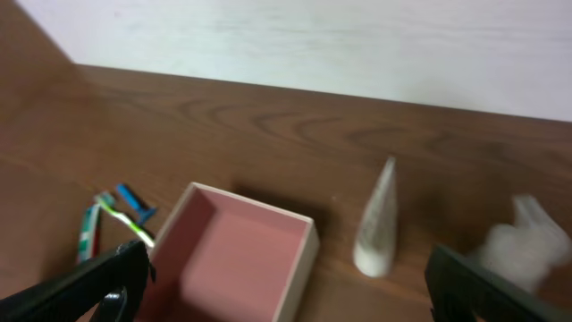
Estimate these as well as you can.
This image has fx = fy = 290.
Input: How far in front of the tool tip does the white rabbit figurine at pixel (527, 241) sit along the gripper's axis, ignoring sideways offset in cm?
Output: The white rabbit figurine at pixel (527, 241) is 12.2 cm ahead.
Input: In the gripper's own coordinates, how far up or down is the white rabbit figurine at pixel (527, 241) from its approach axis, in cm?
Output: The up/down move of the end effector in its own frame that lines it up with the white rabbit figurine at pixel (527, 241) is 9.2 cm down.
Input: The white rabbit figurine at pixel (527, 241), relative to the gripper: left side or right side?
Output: I'm going with right.
